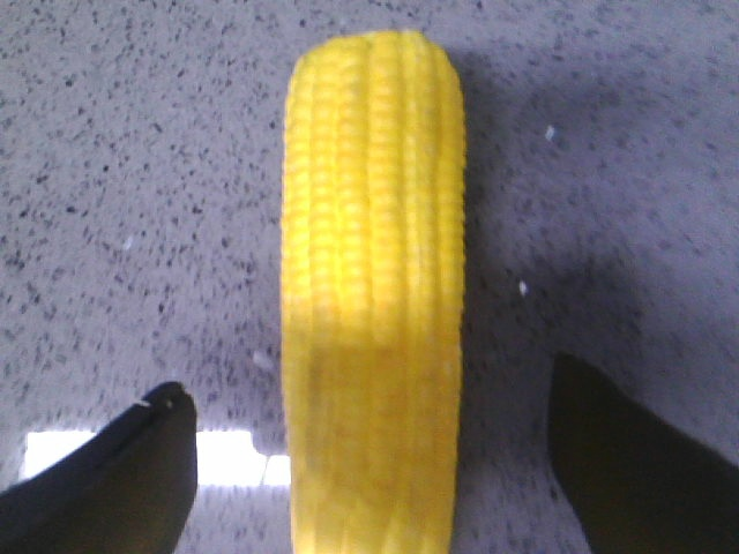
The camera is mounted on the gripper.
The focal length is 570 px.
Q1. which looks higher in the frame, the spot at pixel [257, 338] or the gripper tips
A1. the spot at pixel [257, 338]

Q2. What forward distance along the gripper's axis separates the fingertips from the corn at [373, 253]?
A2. around 0.034 meters

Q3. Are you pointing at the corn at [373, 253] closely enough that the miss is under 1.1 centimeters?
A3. no

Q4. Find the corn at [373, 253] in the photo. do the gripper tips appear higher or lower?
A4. lower

